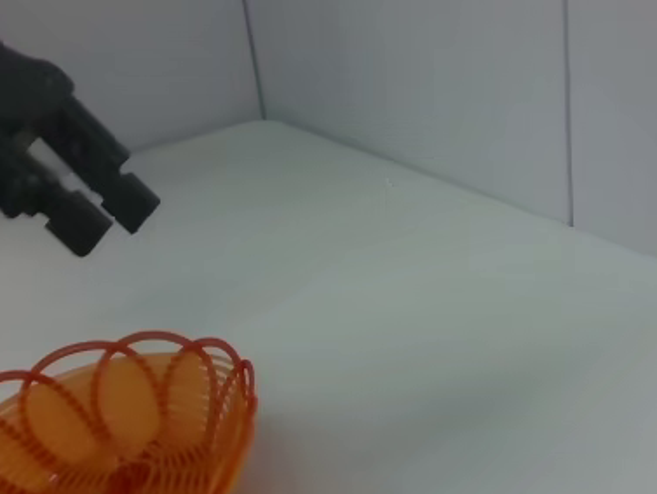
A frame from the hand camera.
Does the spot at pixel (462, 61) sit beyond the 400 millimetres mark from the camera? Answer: yes
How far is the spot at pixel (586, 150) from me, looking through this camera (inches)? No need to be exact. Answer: Roughly 23 inches.
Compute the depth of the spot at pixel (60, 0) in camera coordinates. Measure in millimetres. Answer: That's 824 millimetres.
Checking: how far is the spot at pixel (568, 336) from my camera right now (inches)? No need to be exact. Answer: It's roughly 20 inches from the lens.
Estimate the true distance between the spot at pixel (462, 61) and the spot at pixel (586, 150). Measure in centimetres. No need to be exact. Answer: About 11 centimetres apart.
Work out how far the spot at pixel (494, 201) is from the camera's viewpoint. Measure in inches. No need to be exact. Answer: The camera is 27 inches from the spot at pixel (494, 201).
